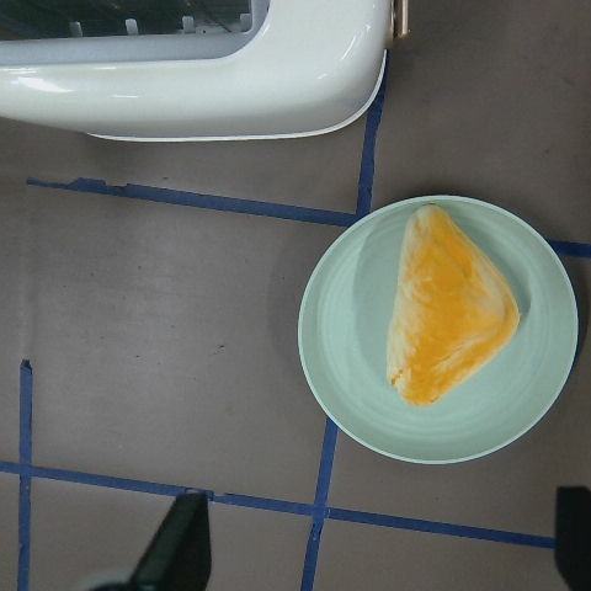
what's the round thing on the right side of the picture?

a pale green plate

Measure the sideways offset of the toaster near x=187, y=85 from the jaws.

7.7 cm to the left, roughly.

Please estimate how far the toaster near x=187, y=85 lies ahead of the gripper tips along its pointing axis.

10.1 cm from the fingertips.

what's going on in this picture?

a triangular orange and cream pastry-like item sits on a pale green plate, on a brownish-grey surface marked with blue tape lines, with part of a glossy white appliance at the top and dark gripper tips at the bottom.

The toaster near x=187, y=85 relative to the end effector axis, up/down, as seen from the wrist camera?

14.1 cm up relative to the gripper axis.

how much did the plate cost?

can't tell from the photo

